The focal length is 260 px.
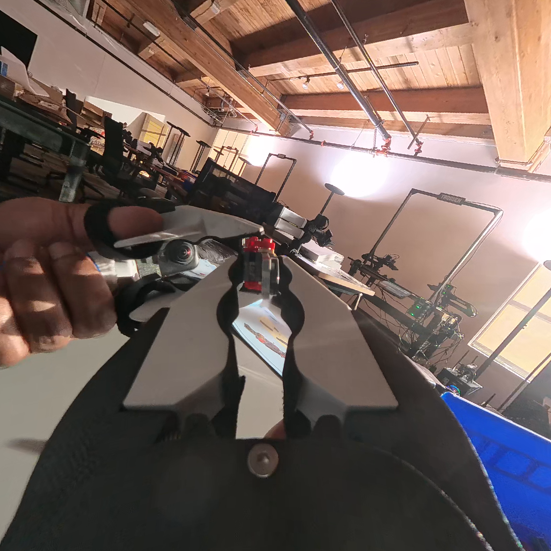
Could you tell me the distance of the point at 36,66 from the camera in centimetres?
456.6

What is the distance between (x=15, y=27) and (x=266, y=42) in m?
3.469

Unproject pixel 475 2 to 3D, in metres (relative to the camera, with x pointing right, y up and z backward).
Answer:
(1.298, 1.777, -1.805)

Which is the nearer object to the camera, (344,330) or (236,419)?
(344,330)

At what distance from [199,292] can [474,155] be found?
4805 millimetres

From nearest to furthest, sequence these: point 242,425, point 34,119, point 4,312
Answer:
point 4,312
point 242,425
point 34,119

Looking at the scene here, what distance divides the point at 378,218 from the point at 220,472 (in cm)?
473.9

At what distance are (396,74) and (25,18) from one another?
20.405 ft

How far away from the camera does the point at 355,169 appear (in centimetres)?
486.1

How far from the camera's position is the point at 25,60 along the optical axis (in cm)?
264.7

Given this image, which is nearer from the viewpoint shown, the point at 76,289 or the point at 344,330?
the point at 344,330

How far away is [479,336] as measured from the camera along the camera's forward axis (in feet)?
10.762

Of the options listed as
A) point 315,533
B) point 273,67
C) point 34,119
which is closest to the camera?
point 315,533

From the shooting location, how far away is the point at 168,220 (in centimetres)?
16.2

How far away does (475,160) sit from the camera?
12.085ft

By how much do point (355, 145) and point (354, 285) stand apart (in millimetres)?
4370

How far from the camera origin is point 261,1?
3688 millimetres

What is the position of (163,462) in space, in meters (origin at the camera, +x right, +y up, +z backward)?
(-0.022, -0.036, -0.047)

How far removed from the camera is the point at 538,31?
6.509ft

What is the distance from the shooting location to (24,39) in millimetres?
2603

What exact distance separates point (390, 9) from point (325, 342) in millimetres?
4249

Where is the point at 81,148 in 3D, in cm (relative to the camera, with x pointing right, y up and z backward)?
(-103.8, 67.5, -134.3)

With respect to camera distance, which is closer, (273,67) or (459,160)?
(459,160)
